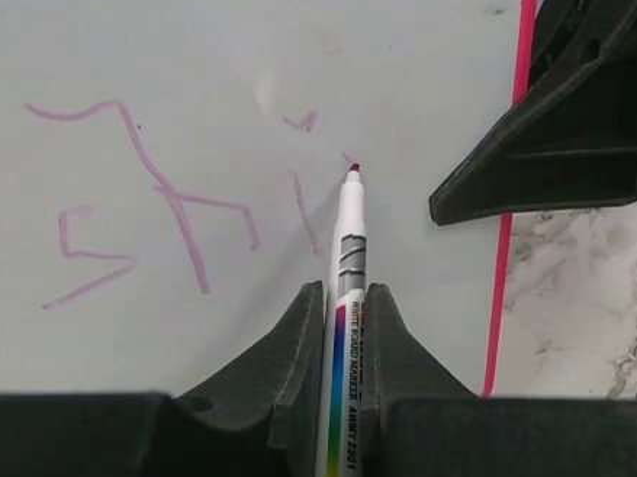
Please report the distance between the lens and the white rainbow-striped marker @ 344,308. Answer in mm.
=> About 132mm.
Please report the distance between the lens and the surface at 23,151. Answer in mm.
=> About 156mm.
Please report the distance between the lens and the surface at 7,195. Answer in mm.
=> About 161mm.
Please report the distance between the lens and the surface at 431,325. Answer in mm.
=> About 256mm.
